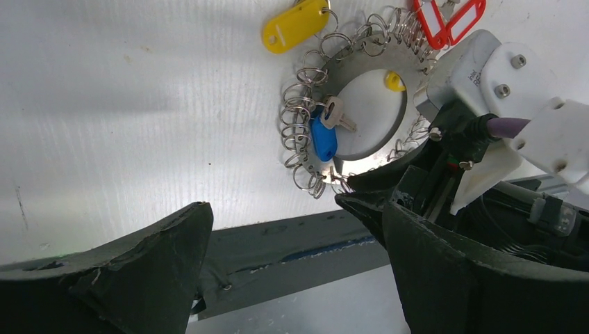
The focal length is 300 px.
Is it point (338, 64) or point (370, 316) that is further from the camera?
point (370, 316)

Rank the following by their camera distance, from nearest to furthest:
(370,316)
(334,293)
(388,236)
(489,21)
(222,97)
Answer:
(388,236), (222,97), (489,21), (334,293), (370,316)

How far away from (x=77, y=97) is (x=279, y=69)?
126mm

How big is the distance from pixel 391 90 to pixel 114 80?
21.4 centimetres

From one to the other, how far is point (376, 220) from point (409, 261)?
130mm

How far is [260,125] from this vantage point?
0.233 m

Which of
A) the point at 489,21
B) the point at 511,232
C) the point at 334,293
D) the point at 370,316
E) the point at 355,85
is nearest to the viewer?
the point at 511,232

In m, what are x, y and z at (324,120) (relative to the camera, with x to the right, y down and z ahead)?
(0.020, -0.039, 0.241)

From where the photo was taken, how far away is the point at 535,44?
13.20 inches

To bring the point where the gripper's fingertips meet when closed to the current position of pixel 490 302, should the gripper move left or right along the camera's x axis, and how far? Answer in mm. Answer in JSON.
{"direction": "right", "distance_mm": 43}

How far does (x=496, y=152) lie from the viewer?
0.528 feet

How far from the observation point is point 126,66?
174 millimetres

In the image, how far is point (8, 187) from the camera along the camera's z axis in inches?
7.04

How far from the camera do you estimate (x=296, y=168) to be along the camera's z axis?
268 mm

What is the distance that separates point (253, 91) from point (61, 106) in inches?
4.53

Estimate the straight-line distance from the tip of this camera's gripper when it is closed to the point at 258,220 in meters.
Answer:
0.144

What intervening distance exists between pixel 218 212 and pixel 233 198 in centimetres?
1.8

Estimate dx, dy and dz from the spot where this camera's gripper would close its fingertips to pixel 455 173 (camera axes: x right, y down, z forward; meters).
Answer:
(0.093, -0.016, 0.026)

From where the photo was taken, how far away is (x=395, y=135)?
30.0 cm

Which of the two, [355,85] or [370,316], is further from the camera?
[370,316]

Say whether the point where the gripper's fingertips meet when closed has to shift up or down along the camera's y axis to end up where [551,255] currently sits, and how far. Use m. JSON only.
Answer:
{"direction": "down", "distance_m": 0.027}

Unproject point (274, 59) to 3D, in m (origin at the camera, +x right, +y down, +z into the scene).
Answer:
(-0.017, -0.077, 0.211)

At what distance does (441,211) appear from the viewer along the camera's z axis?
6.81 inches

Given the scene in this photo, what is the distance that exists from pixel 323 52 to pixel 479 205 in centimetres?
14.7

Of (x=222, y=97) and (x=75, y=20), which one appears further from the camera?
(x=222, y=97)

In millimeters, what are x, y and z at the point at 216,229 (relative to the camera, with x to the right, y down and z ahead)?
(-73, 53, 267)

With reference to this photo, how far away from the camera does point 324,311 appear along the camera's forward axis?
0.438 meters
